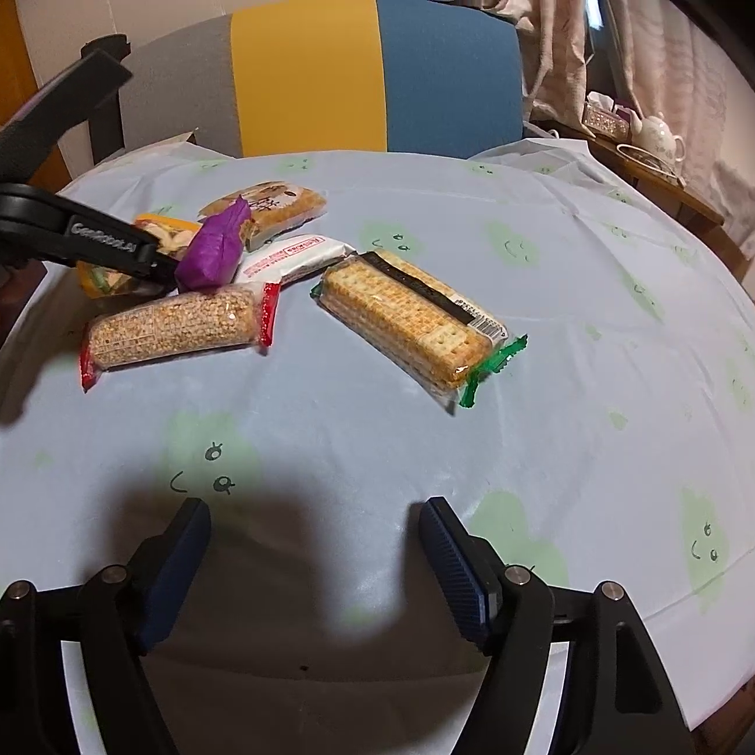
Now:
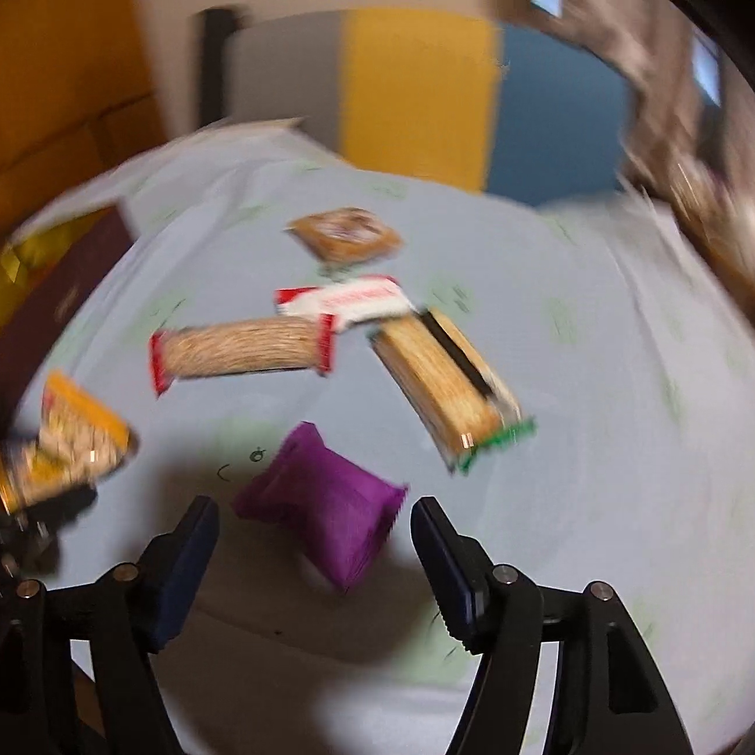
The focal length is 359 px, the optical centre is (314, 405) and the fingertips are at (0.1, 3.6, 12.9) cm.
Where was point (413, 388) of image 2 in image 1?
[378, 332]
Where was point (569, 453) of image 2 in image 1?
[569, 362]
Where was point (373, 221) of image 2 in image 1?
[286, 187]
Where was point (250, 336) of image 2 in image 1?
[176, 312]
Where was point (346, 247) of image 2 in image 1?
[263, 216]
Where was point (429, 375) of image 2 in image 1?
[394, 312]
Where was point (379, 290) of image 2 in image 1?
[309, 242]
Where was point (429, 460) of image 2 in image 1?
[420, 406]
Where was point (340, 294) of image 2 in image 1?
[267, 257]
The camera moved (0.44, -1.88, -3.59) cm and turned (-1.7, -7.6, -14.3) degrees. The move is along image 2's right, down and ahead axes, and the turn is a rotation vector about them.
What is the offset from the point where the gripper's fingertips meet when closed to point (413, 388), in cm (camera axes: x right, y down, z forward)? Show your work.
In image 1: (378, 332)
Lens distortion: small
Without the rotation = (378, 332) rotated by (1.7, 7.6, 14.3) degrees = (447, 343)
Shift in y = 343 - 388 = -45 px
Pixels from centre = 343 - 405 = -62 px
Depth = (focal length * move down - pixels from centre * move ahead) / shift = (359 * (-1.88) - (-62) * (-3.59)) / (-45) = (-674.92 - 222.58) / (-45) = -897.5 / (-45) = 19.9 cm
Right of the camera ~ 5.7 cm
Down from the camera ~ -1.0 cm
Offset = (right, down, depth) - fingertips = (5.7, -1.0, 19.9) - (0.1, 3.6, 12.9) = (5.6, -4.6, 7.0) cm
If I closed now, would that point be between the fingertips? no
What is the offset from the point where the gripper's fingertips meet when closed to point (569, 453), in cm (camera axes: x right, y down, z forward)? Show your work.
In image 1: (569, 362)
Lens distortion: significant, but it mostly cancels in the depth
Without the rotation = (569, 362) rotated by (1.7, 7.6, 14.3) degrees = (653, 424)
Shift in x = 653 - 569 = 84 px
Pixels from centre = 653 - 314 = 339 px
Depth = (focal length * move right - pixels from centre * move ahead) / shift = (359 * 0.44 - 339 * (-3.59)) / 84 = (157.96 - (-1217.01)) / 84 = 1374.97 / 84 = 16.4 cm
Right of the camera ~ 14.5 cm
Down from the camera ~ 2.7 cm
Offset = (right, down, depth) - fingertips = (14.5, 2.7, 16.4) - (0.1, 3.6, 12.9) = (14.4, -0.9, 3.5) cm
If I closed now, would that point be between the fingertips? no
